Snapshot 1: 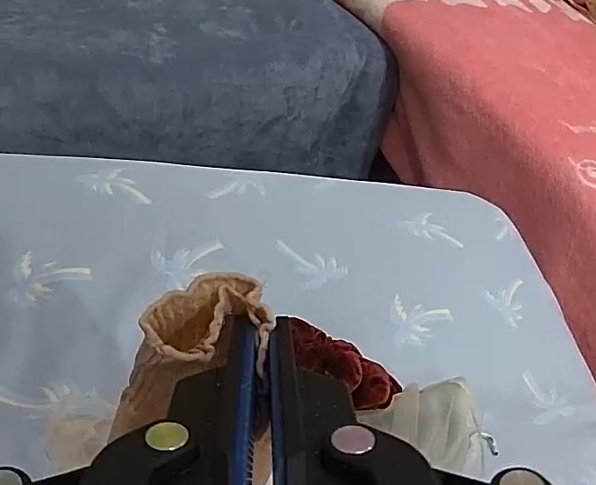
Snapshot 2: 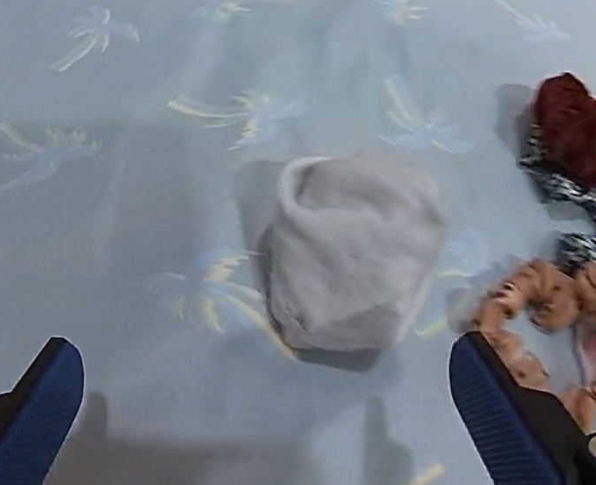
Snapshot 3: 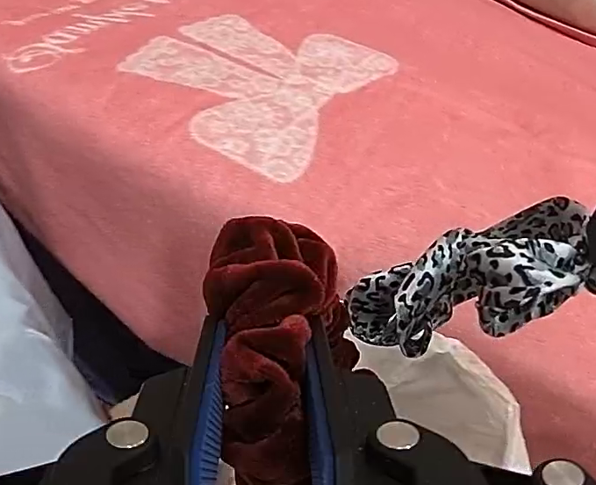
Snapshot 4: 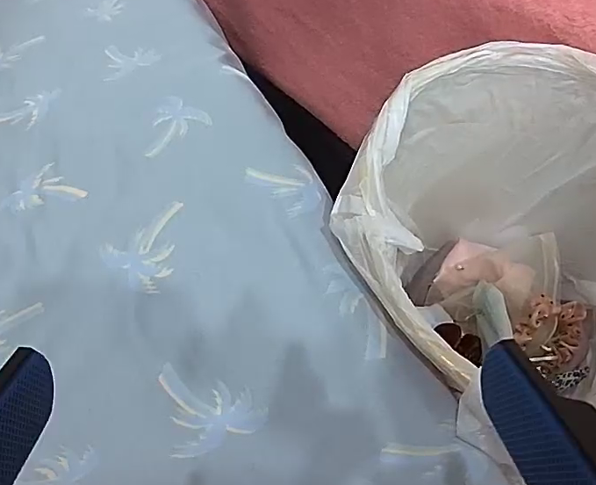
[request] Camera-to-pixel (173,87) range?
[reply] 34.4 centimeters
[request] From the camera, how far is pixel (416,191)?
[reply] 38.6 centimeters
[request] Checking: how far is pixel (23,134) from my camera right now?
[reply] 33.0 centimeters
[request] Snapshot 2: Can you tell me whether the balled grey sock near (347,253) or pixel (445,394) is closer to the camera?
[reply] the balled grey sock near (347,253)
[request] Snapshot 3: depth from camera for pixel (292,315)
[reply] 11.6 centimeters
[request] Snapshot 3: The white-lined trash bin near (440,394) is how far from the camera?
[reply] 40.0 centimeters
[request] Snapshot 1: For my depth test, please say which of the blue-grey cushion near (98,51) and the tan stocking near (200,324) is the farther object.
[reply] the blue-grey cushion
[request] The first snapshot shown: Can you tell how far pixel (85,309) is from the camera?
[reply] 30.8 centimeters
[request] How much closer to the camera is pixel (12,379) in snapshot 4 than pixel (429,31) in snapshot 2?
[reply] 18.3 centimeters
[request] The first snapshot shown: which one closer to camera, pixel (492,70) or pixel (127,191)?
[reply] pixel (127,191)
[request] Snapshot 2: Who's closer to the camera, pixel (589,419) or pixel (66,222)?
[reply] pixel (589,419)
